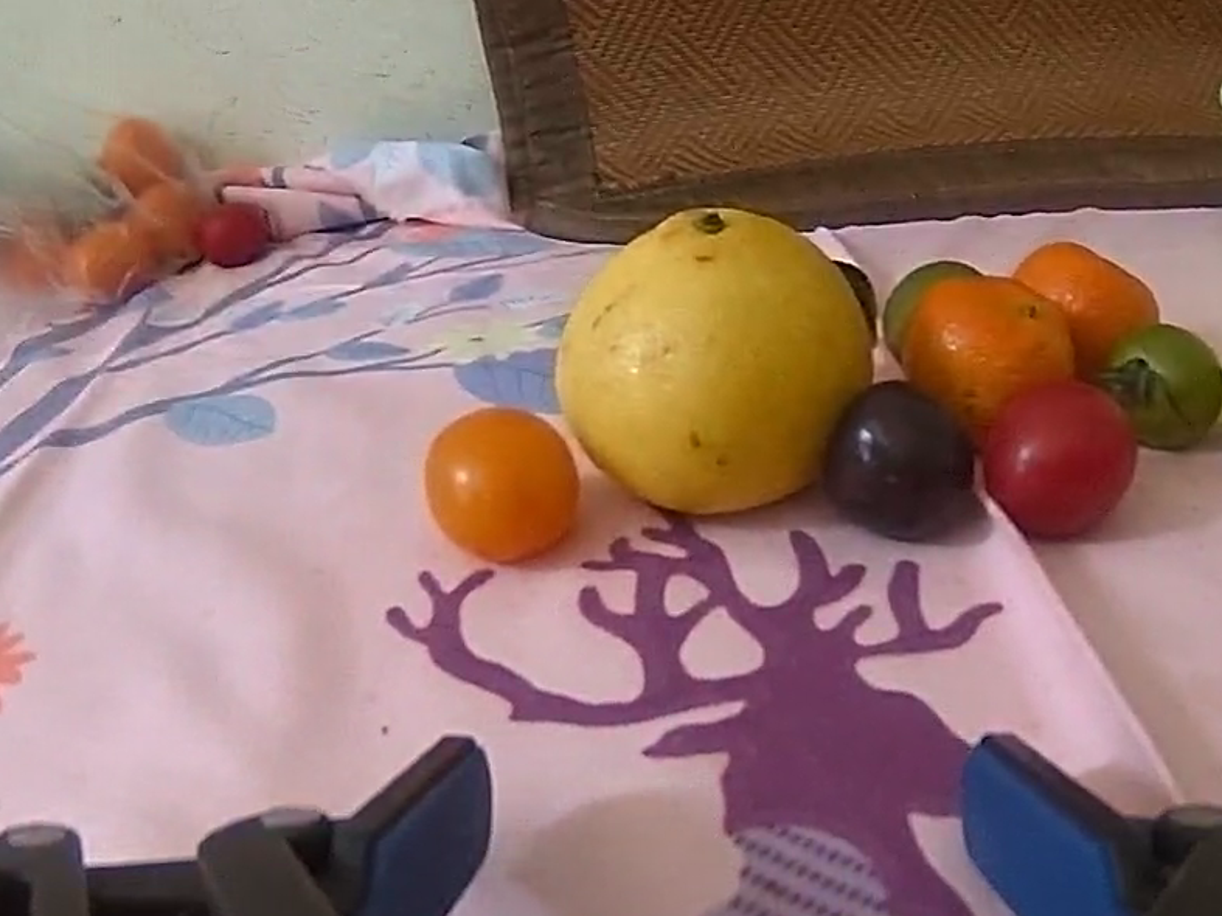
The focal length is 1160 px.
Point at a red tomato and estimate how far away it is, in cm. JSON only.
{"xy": [1055, 449], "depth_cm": 21.0}
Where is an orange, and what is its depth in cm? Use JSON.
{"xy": [502, 469], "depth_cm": 21.9}
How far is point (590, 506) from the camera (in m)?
0.242
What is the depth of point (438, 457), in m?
0.221
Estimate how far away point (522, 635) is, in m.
0.208
